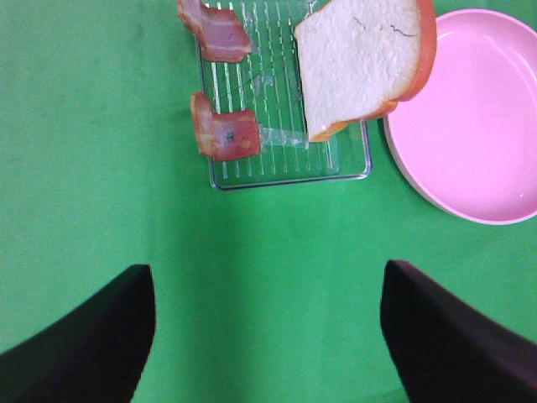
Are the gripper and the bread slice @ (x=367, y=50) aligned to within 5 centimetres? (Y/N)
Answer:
N
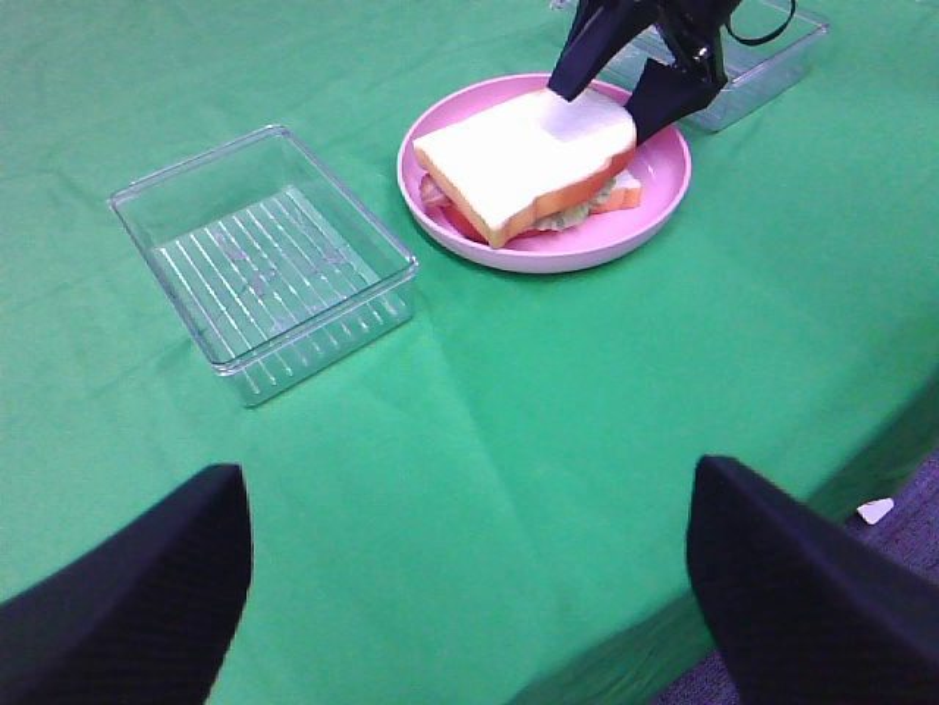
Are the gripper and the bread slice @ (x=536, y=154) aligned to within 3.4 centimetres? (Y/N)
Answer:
N
